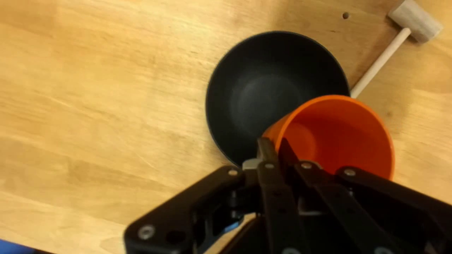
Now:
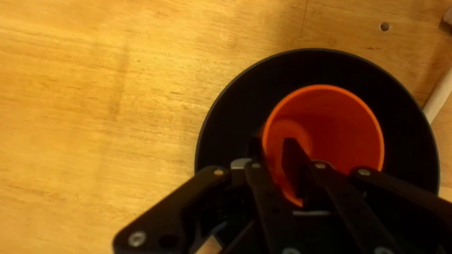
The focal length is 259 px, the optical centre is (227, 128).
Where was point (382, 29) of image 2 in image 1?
[344, 17]
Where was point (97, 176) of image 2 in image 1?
[139, 104]
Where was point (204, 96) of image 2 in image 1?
[213, 56]
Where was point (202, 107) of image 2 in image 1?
[211, 64]
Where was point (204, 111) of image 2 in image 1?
[213, 67]
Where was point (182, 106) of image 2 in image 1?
[197, 62]
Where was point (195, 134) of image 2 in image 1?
[205, 82]
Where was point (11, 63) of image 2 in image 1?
[81, 21]
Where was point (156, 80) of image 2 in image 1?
[181, 42]
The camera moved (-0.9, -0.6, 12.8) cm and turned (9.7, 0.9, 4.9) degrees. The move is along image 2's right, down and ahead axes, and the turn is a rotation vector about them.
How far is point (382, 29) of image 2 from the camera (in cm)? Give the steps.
Match in image 1: (344, 17)
Lens distortion: small
Without the rotation = (344, 17) rotated by (-9.7, -0.9, -4.9) degrees = (325, 58)
Parallax in x = 325 - 382 = -57 px
Pixels from centre = 325 - 227 = 98 px
Depth = (focal length · move right - pixels from centre · move ahead) / parallax = (259 · (-0.9) - 98 · 12.8) / (-57) = (-233.1 - 1254.4) / (-57) = -1487.5 / (-57) = 26.1 cm
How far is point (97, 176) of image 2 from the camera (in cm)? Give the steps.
Match in image 1: (139, 104)
Lens distortion: small
Without the rotation = (139, 104) rotated by (-9.7, -0.9, -4.9) degrees = (134, 156)
Parallax in x = 134 - 97 = 37 px
Pixels from centre = 134 - 227 = -93 px
Depth = (focal length · move right - pixels from centre · move ahead) / parallax = (259 · (-0.9) - (-93) · 12.8) / 37 = (-233.1 - (-1190.4)) / 37 = 957.3 / 37 = 25.9 cm
